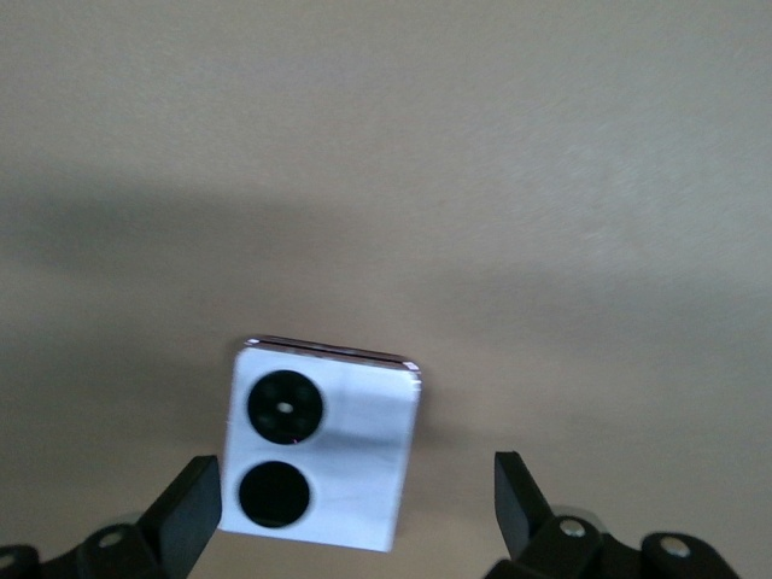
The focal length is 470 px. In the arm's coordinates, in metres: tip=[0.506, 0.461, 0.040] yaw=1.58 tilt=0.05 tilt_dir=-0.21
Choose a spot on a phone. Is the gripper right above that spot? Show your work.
Phone: pixel (320, 465)
Going straight down, the gripper lands at: (361, 434)
Error right in the picture ≈ -0.016 m
Error up in the picture ≈ -0.012 m
Picture right, in the arm's axes = (cos(yaw), sin(yaw)) = (cos(1.58), sin(1.58)) = (-0.009, 1.000)
Picture up, in the arm's axes = (-sin(yaw), cos(yaw)) = (-1.000, -0.009)
Move = error right × picture right + error up × picture up = -0.016 × (-0.009, 1.000) + (-0.012) × (-1.000, -0.009) = (0.012, -0.016) m
Target = tip + move = (0.506, 0.461) + (0.012, -0.016) = (0.518, 0.445) m
Length of the move = √(0.012² + (-0.016)²) = 0.02000 m
Lined up (within 0.02 m)? 0.02000 ≥ 0.02, so no
